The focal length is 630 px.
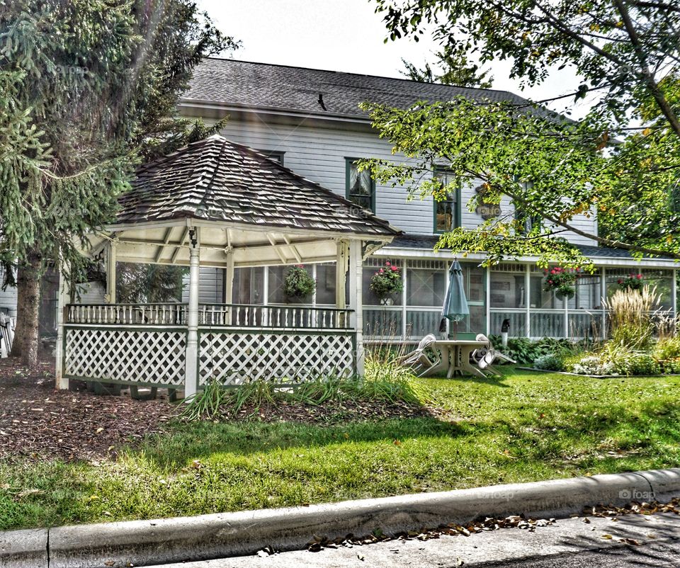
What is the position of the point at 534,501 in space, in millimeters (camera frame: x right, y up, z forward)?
(1653, -1846, 5363)

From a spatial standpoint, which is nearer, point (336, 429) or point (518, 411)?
point (336, 429)

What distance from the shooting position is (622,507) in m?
5.62

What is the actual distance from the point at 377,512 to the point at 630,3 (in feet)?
28.1

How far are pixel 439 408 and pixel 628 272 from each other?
14.3 metres

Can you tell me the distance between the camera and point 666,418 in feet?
29.4

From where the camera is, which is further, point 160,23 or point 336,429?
point 160,23

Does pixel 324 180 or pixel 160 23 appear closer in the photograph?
pixel 160 23

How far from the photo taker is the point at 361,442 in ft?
23.5

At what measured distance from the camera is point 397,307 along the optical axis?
17859 millimetres

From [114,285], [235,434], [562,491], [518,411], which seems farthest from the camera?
[114,285]

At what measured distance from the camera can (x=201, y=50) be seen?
1533cm

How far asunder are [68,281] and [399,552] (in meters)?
8.07

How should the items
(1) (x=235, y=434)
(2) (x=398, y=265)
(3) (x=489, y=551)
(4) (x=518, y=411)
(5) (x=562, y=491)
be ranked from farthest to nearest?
(2) (x=398, y=265)
(4) (x=518, y=411)
(1) (x=235, y=434)
(5) (x=562, y=491)
(3) (x=489, y=551)

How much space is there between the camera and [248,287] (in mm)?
17312

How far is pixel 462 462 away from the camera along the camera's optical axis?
6363mm

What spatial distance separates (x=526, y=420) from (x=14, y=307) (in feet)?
45.7

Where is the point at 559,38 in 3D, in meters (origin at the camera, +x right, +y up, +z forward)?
(3.60, 4.01, 10.31)

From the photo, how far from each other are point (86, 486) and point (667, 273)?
20.7 meters

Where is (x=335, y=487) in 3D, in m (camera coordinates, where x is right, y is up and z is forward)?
(-0.04, -1.75, 5.43)

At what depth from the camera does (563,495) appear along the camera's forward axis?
17.9 ft

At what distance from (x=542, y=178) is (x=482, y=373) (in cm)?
524

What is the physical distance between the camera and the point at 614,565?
4141 mm
